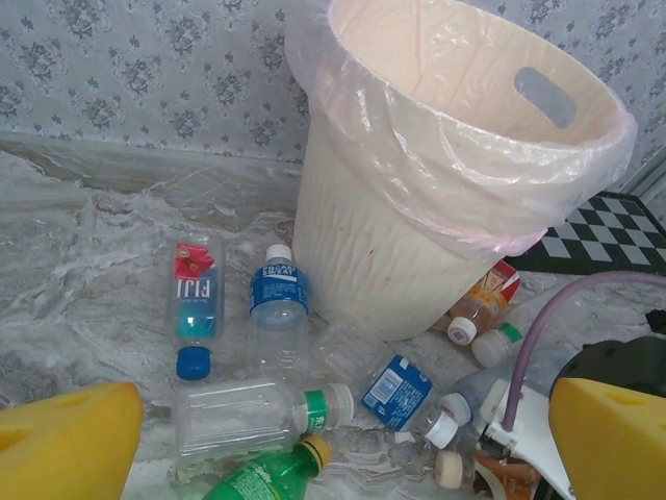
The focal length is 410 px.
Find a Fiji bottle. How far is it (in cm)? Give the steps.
Location: (195, 309)
Edges: (168, 306), (223, 307)
Size in pixels = √((223 - 168)² + (307 - 306)²) = 55 px
True size ≈ 5.2 cm
Distance from the camera = focal length · true size / size in pixels = 410 · 5.2 / 55 = 38.8 cm
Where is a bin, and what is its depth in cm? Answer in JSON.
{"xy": [461, 134], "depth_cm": 25.0}
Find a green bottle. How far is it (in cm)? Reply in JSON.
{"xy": [276, 476], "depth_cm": 32.0}
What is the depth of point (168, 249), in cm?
49.5
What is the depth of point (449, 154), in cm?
26.0
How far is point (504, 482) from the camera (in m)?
0.374
